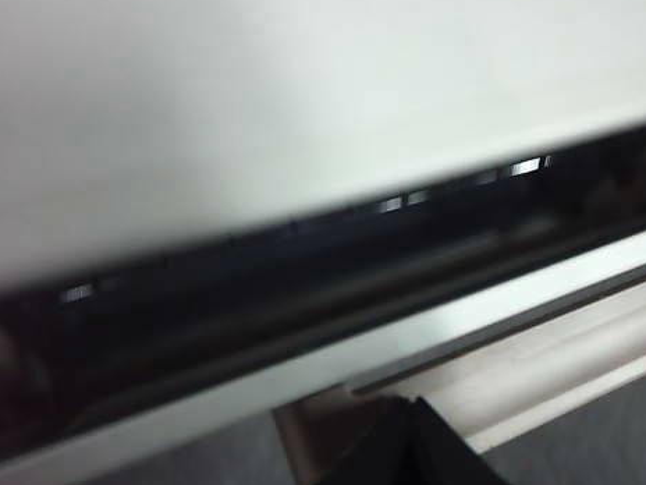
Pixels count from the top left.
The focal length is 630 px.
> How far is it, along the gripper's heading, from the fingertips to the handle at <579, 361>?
4.5 cm
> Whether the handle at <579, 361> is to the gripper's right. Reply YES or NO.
YES
